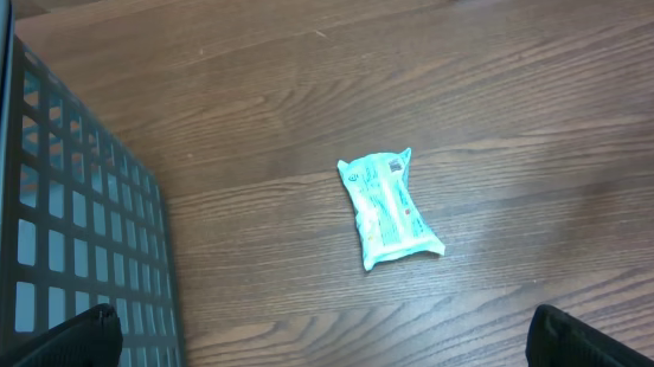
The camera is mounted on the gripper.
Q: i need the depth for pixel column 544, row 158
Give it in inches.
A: 16.9 in
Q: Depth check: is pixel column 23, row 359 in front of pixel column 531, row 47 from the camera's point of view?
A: yes
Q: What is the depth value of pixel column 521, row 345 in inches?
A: 14.4 in
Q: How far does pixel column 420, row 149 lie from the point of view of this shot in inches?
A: 17.8 in
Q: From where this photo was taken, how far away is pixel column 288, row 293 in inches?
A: 16.3 in
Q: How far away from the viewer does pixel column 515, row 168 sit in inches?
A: 16.9 in
